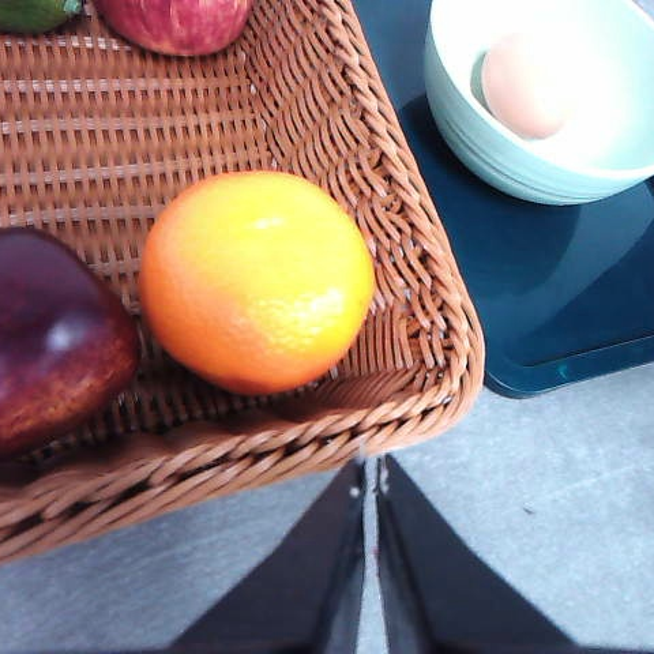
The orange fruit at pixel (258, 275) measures 7cm across.
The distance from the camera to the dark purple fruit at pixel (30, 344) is 16cm.
